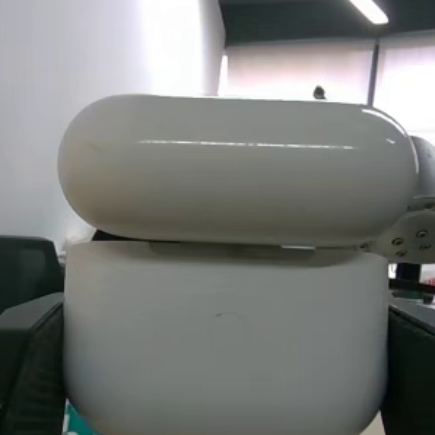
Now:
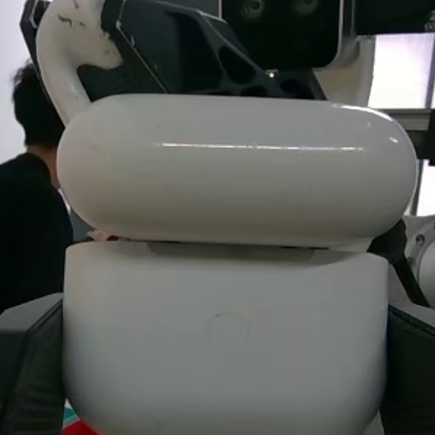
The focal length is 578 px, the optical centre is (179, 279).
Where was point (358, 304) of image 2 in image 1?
moved
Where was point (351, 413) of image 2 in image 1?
on the gripper
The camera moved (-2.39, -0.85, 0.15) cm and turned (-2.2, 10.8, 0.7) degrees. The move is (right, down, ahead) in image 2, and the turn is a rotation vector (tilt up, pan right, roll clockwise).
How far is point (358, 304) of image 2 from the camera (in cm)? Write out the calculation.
Same point in image 1: it moved, so can't triangulate
Depth: about 8.4 cm
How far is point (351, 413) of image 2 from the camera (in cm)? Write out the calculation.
Same point in image 1: it moves with the camera, so can't triangulate
Depth: about 8.2 cm
